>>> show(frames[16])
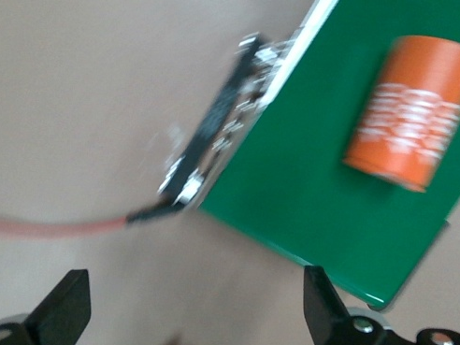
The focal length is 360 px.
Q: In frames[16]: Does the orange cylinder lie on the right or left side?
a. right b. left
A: a.
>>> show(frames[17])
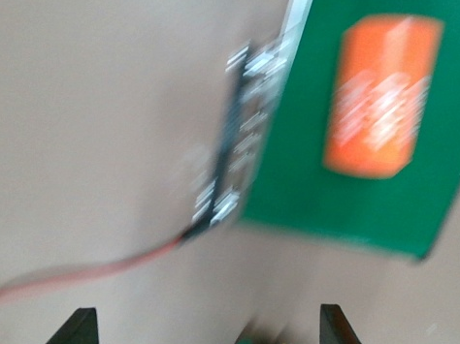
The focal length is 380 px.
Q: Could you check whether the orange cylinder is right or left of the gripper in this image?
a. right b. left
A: a.
